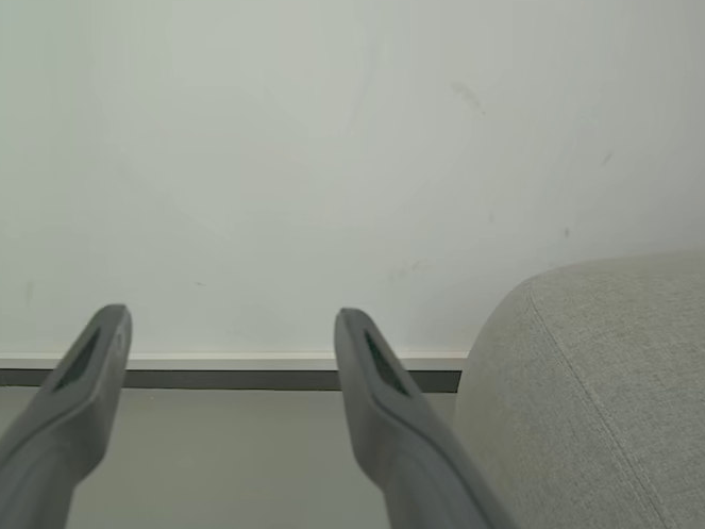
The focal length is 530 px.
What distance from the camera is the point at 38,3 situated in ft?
1.795

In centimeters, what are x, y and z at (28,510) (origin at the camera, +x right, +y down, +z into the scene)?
(-4.1, 3.2, 5.8)

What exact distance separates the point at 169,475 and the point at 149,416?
123mm

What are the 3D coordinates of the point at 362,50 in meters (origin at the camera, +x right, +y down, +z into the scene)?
(0.007, -0.234, 0.595)

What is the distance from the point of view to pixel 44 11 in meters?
0.551

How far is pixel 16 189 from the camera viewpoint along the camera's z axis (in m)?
0.643

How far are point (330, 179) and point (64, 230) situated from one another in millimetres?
378

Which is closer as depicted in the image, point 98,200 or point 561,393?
point 561,393

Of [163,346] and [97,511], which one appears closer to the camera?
[97,511]

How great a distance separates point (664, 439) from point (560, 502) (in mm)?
65

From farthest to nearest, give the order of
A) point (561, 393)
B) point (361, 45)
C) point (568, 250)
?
point (568, 250) > point (361, 45) > point (561, 393)

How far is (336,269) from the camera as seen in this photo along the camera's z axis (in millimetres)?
718

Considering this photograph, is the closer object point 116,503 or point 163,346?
point 116,503

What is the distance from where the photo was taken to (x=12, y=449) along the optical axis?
0.064 meters

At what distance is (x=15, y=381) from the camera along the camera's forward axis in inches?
30.91

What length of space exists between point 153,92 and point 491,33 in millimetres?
380

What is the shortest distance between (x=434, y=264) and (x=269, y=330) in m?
0.248

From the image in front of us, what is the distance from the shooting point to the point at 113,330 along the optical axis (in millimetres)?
90

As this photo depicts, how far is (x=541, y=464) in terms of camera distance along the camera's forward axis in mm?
350

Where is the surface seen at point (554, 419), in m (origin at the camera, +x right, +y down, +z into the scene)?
(0.125, 0.099, 0.358)

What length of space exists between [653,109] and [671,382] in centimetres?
41.1

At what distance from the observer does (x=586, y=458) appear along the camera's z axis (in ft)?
1.059

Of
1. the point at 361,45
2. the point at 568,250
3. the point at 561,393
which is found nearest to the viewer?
the point at 561,393
